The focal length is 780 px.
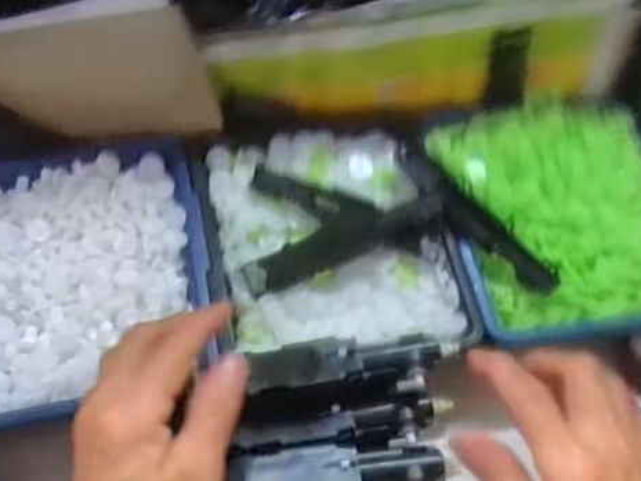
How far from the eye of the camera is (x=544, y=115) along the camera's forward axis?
510mm

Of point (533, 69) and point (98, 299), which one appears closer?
point (98, 299)

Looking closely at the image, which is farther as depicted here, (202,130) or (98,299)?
(202,130)

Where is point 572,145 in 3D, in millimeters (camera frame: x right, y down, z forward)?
(160, -60, 493)

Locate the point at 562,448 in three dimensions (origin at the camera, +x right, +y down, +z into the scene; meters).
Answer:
(0.095, 0.082, 0.305)

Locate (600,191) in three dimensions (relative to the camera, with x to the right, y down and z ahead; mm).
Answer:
(172, -30, 478)

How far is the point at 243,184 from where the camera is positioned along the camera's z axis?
471 millimetres

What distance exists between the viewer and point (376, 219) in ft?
1.464

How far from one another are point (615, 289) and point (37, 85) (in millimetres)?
367

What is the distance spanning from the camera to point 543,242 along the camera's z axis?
1.533 ft

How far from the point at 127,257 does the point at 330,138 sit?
14.7cm

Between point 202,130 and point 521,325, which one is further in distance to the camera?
point 202,130

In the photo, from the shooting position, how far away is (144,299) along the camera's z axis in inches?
16.89

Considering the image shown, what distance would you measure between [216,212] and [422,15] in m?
0.166

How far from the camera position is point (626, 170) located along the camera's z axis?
0.482 metres

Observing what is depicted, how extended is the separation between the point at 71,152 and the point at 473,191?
9.60 inches

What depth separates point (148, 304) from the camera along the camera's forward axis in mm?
427

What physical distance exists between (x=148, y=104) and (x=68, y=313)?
143 millimetres

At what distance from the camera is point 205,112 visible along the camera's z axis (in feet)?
1.616

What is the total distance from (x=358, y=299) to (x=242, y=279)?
0.220 feet

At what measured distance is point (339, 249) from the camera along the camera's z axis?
0.445 meters
